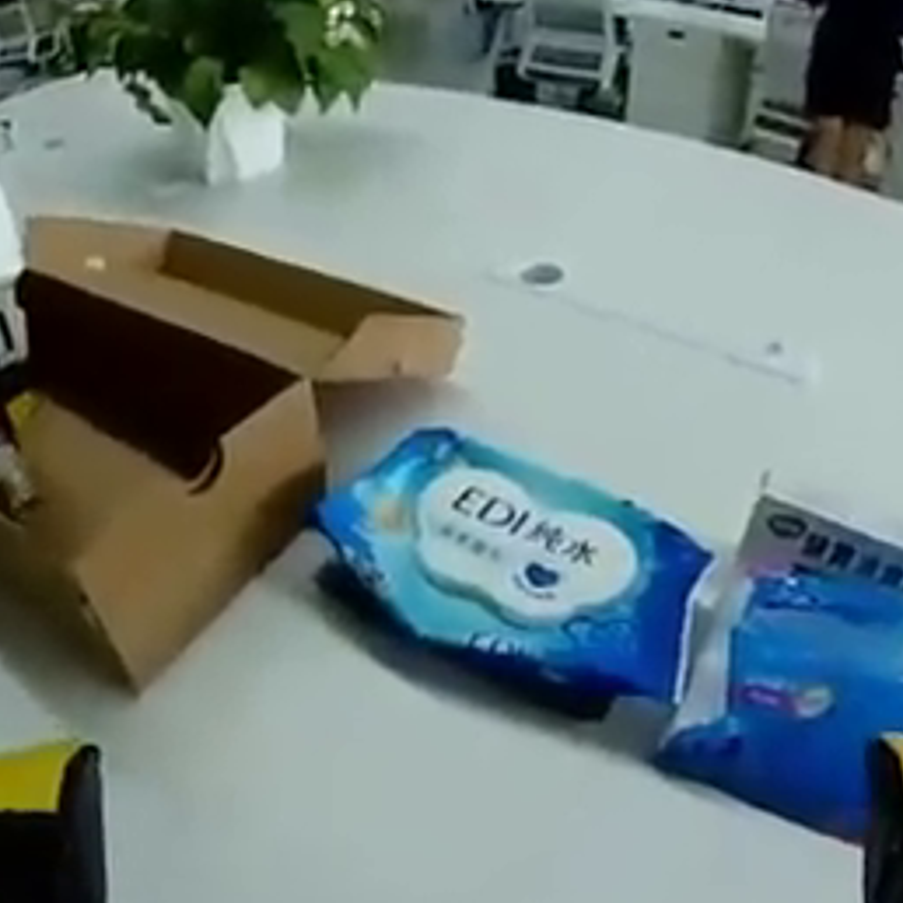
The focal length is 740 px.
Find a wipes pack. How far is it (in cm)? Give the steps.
Location: (505, 565)
Edges: (332, 493), (683, 634)
Size in the image = sqrt((683 - 332)^2 + (634 - 493)^2) = 378 px
True size ≈ 17.6 cm
Depth = focal length * true size / size in the image = 740 * 17.6 / 378 = 34.5 cm
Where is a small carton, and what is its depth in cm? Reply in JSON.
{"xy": [180, 348], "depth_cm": 39.6}
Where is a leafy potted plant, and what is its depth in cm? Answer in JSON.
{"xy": [225, 40], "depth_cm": 68.8}
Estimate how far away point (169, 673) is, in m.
0.315
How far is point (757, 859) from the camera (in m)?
0.251
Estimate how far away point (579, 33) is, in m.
2.978
